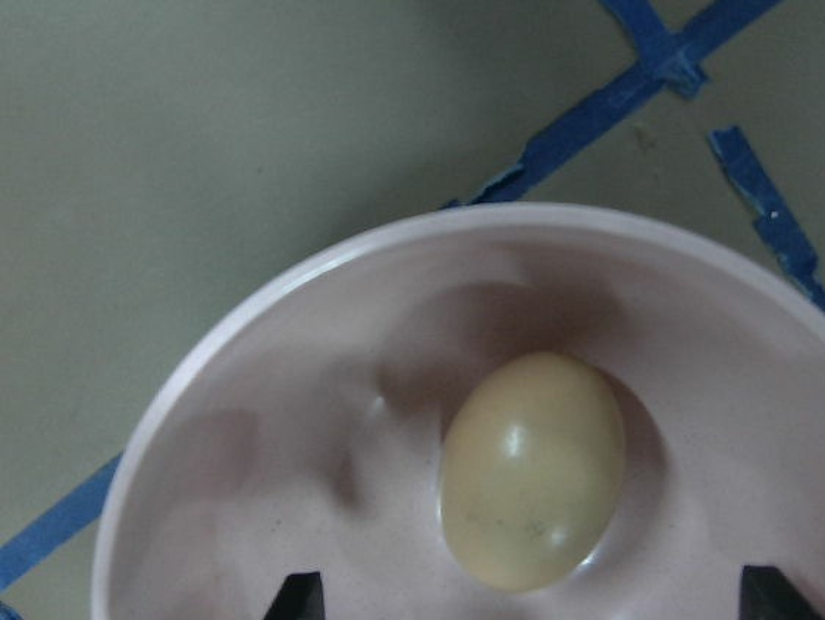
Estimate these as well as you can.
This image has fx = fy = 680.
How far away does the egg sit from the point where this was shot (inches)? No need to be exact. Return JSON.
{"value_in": 6}
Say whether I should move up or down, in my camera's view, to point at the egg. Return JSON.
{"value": "up"}
